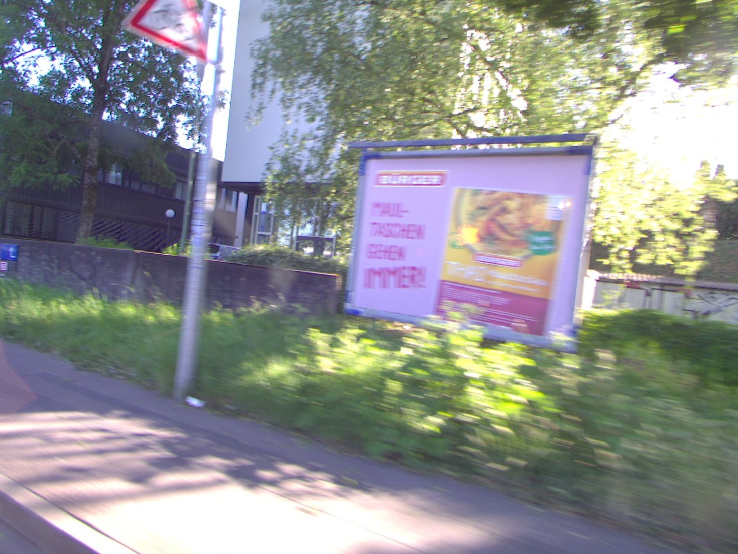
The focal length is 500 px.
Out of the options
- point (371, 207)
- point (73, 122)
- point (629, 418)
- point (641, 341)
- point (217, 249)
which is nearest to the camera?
point (629, 418)

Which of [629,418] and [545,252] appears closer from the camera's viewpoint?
[629,418]

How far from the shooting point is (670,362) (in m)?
7.10

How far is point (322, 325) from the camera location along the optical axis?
8.47m

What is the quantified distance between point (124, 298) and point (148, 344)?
3.28 metres

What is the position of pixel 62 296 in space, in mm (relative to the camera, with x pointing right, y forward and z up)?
(-5222, 8180, -313)

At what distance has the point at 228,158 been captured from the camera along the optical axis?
25.4 meters

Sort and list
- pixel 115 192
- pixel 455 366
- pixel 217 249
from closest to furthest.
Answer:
pixel 455 366, pixel 115 192, pixel 217 249

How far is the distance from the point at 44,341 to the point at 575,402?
20.7 ft

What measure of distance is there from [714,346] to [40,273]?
1152cm

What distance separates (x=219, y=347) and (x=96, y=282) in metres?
4.38

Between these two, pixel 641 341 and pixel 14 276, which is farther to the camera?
pixel 14 276

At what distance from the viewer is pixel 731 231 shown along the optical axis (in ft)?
101

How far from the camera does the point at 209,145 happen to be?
475 centimetres

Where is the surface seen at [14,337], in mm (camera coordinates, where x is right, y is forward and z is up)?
(-4730, 6360, -771)

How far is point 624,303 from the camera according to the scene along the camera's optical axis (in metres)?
19.3

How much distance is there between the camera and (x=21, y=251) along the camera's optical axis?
1003 centimetres

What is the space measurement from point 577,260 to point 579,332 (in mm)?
1161

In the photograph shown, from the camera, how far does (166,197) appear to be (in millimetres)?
31709

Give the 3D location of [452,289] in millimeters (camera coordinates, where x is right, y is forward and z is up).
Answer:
(1340, 8113, -194)

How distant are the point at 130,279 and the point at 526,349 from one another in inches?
262

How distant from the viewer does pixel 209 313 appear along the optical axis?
880cm
